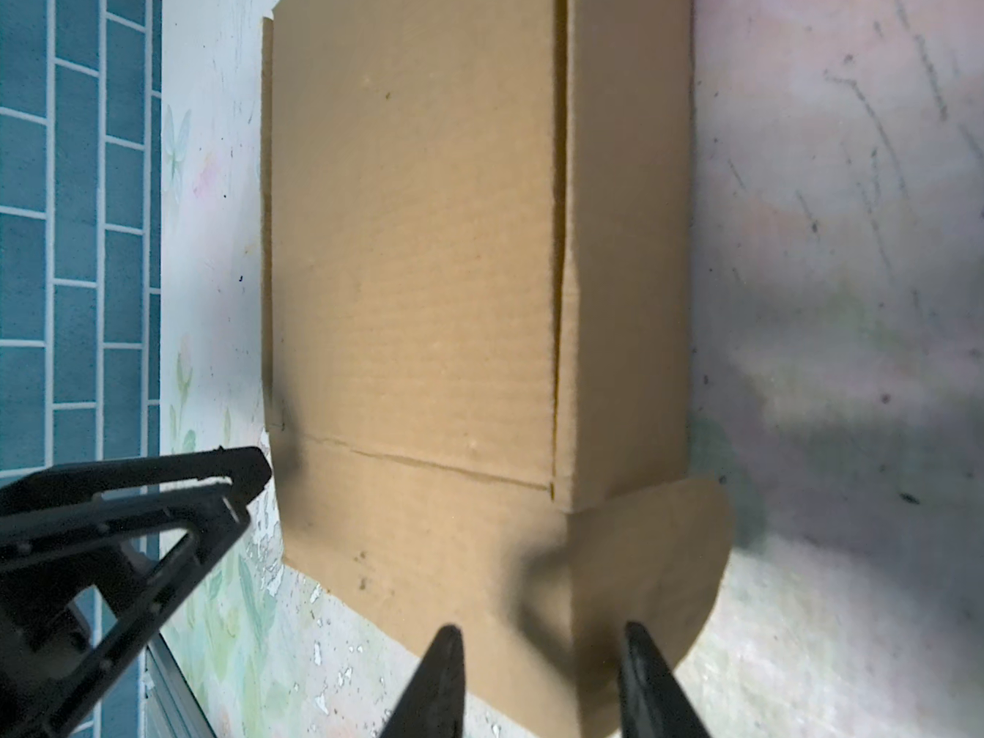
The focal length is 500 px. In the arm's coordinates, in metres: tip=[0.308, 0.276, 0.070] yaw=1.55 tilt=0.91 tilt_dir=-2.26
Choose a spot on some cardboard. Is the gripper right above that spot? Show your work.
Cardboard: at (479, 45)
Spot straight below the gripper: (535, 646)
Error right in the picture ≈ -0.011 m
Error up in the picture ≈ 0.115 m
Picture right, in the arm's axes = (cos(yaw), sin(yaw)) = (cos(1.55), sin(1.55)) = (0.021, 1.000)
Picture up, in the arm's axes = (-sin(yaw), cos(yaw)) = (-1.000, 0.021)
Move = error right × picture right + error up × picture up = -0.011 × (0.021, 1.000) + 0.115 × (-1.000, 0.021) = (-0.115, -0.009) m
Target = tip + move = (0.308, 0.276) + (-0.115, -0.009) = (0.193, 0.267) m
Length of the move = √((-0.115)² + (-0.009)²) = 0.115 m
Lined up (within 0.02 m)? 0.115 ≥ 0.02, so no
